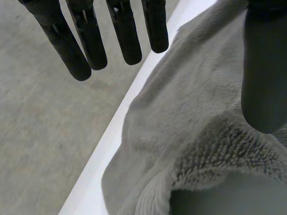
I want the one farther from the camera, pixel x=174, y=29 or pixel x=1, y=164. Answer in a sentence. Looking at pixel x=174, y=29 and pixel x=1, y=164, the one further back is pixel x=174, y=29.
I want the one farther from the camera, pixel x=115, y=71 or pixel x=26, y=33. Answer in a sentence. Looking at pixel x=115, y=71 and pixel x=26, y=33, the one further back is pixel x=115, y=71.
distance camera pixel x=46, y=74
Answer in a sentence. Looking through the camera, pixel x=46, y=74 is about 68.6 centimetres away.
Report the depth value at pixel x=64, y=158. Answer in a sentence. Pixel x=64, y=158 has a depth from the camera of 68.6 centimetres.
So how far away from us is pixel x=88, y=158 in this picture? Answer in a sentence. Looking through the camera, pixel x=88, y=158 is about 71.6 centimetres away.
